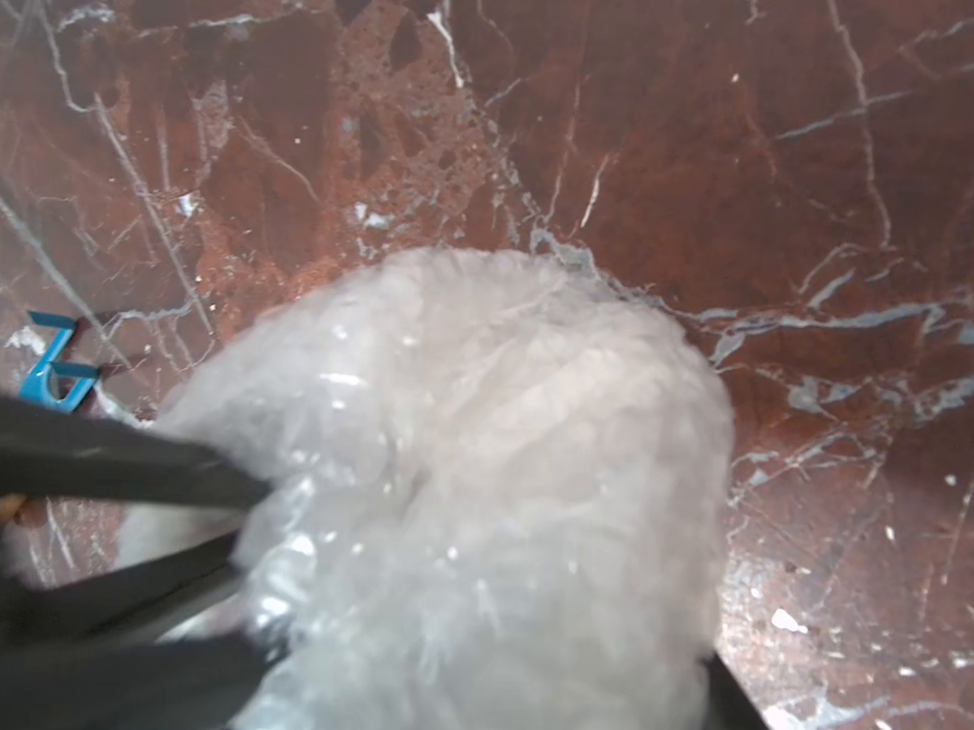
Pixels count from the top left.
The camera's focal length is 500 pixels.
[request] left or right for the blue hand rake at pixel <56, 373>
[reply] left
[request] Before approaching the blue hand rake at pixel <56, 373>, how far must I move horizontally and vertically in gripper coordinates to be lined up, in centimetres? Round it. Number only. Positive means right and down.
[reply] [-29, 5]
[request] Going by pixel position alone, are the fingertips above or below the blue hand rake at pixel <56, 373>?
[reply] below
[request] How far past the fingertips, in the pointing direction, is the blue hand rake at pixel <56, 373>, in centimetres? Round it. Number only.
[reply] 19
